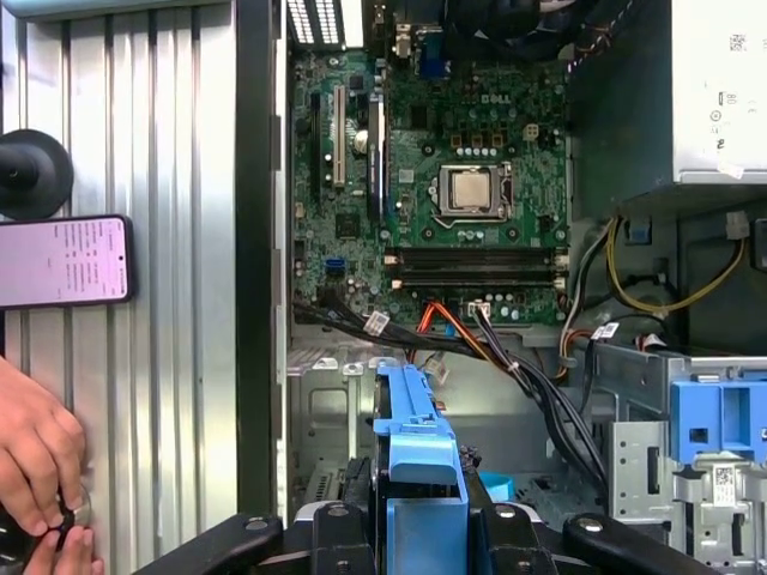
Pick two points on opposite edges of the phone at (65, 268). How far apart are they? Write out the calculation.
Physical span ≈ 7.8 cm
Endpoints: (63, 218), (67, 305)
Span in the image = sqrt((67 - 63)^2 + (305 - 218)^2) = 87 px
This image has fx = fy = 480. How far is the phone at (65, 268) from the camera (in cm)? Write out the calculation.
Distance = focal length * physical span / span in the image = 480 * 7.8 / 87 = 43.0 cm
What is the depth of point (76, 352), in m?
0.432
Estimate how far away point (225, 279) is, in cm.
43.4
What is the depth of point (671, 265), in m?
0.433
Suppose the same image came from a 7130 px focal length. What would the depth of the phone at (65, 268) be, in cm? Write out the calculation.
Distance = focal length * physical span / span in the image = 7130 * 7.8 / 87 = 639.2 cm
